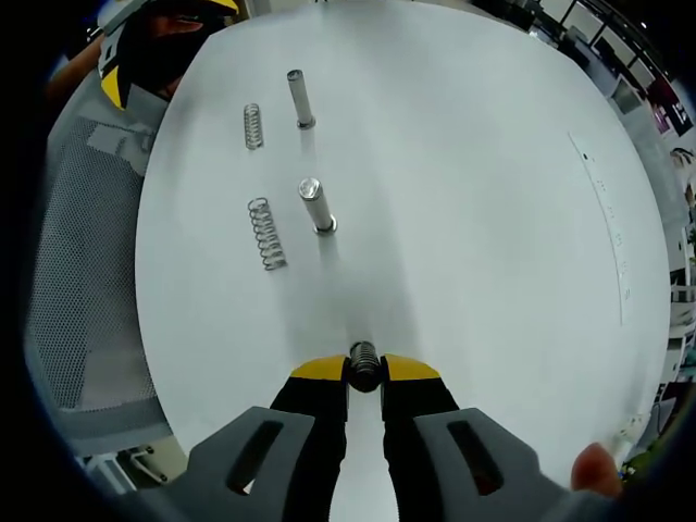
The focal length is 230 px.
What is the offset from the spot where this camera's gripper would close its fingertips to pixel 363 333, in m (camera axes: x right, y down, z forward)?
(0.001, -0.013, 0.020)

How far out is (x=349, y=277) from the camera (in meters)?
0.152

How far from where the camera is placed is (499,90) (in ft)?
0.650

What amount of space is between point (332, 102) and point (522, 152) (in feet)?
0.657

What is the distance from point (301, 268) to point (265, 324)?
0.047 meters

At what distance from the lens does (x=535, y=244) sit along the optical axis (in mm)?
159

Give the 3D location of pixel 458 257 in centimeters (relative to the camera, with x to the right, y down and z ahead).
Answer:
(7.3, -0.1, 15.6)

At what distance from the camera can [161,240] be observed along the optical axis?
0.156m

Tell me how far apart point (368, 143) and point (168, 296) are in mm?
214

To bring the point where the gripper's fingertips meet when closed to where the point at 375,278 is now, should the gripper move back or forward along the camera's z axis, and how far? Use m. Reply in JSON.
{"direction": "forward", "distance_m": 0.027}

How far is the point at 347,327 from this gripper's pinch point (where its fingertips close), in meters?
0.029

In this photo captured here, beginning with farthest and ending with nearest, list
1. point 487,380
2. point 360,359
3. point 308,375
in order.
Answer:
point 487,380 → point 360,359 → point 308,375

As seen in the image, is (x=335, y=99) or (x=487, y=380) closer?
(x=487, y=380)

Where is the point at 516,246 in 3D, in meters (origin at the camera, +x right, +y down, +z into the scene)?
(0.132, -0.010, 0.159)

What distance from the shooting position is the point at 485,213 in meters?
0.163

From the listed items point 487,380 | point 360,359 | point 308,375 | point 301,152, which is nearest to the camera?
point 308,375

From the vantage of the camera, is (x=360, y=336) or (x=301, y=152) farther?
(x=301, y=152)

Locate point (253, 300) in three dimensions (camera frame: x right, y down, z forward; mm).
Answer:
(-72, 29, 149)

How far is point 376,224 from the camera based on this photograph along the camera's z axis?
0.523ft

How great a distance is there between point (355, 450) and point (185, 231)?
22.3 centimetres

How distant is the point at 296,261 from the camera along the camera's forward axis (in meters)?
0.154

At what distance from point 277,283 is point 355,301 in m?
0.054

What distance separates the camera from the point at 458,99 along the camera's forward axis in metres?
0.188

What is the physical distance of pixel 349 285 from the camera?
0.151 metres

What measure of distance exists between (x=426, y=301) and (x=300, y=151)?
0.150 metres

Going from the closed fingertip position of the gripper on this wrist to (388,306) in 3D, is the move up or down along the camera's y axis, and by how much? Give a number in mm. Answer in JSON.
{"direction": "up", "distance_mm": 31}

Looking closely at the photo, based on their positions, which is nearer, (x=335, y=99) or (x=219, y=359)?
(x=219, y=359)
